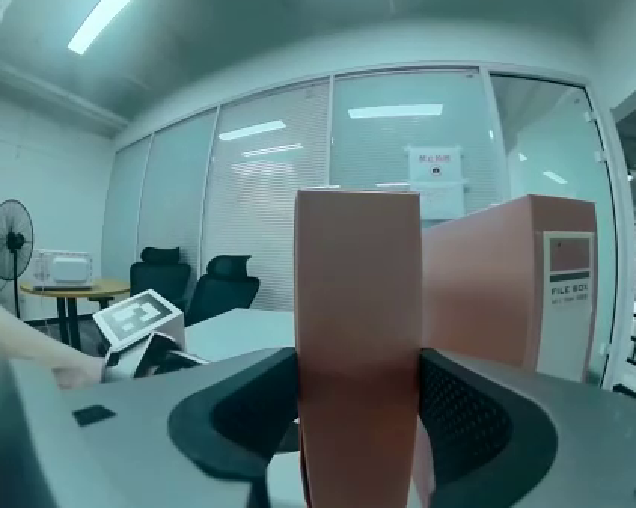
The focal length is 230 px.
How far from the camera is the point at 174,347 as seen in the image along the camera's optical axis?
0.157 metres

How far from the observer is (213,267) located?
1.491 meters

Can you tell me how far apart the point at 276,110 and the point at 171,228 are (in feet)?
4.705

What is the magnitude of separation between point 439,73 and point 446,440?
1.916 meters

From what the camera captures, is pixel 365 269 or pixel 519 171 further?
pixel 519 171

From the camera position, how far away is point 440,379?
0.230 feet

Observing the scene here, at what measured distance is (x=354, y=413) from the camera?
0.289 feet

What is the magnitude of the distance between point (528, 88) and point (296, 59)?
74.51 inches

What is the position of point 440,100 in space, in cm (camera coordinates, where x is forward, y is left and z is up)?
(118.1, -79.1, 103.2)

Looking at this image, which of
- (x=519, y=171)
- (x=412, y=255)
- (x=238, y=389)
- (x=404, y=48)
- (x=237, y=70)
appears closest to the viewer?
(x=238, y=389)

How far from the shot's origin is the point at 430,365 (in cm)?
7.8

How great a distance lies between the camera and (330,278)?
3.54 inches

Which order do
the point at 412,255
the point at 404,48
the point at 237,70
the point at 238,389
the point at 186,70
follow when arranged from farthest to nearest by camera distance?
the point at 186,70
the point at 237,70
the point at 404,48
the point at 412,255
the point at 238,389

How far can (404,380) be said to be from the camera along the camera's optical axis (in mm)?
86

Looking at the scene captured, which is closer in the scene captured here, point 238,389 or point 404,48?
point 238,389

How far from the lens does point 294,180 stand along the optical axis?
5.072ft

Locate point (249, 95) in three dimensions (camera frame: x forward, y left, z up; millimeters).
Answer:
(1721, 641, 1356)

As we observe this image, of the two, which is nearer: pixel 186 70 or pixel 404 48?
pixel 404 48

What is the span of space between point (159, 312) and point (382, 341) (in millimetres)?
193

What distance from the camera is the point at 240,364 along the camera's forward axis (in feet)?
0.247

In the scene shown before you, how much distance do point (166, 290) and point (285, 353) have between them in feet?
6.539

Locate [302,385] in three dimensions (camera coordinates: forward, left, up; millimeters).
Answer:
(91, 8, -55)

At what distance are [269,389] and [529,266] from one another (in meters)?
0.123
